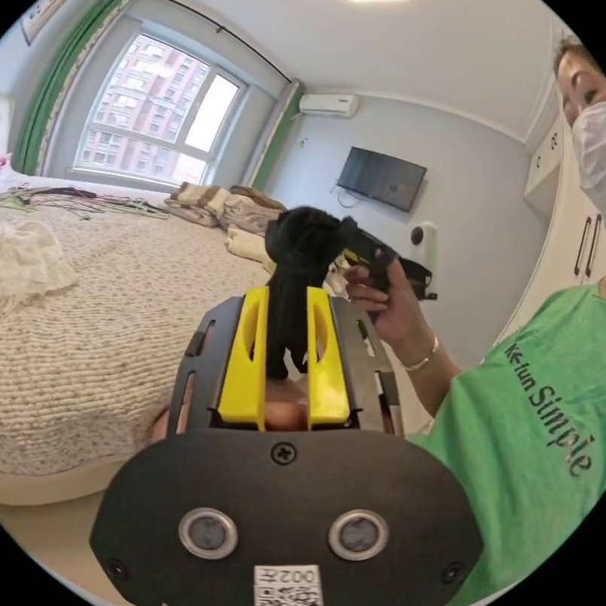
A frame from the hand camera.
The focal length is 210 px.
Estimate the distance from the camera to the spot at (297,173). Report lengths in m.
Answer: approx. 2.77 meters
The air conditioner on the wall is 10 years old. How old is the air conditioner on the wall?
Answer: The air conditioner is 10 years old.
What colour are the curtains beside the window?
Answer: Green
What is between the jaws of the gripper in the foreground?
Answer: A piece of black fabric
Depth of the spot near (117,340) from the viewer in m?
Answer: approx. 0.29 meters
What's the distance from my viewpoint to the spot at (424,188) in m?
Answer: approx. 2.00 meters
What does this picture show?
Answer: A fisheye view of a bedroom where a masked person stands by a bed while a gripper holds some dark fabric.
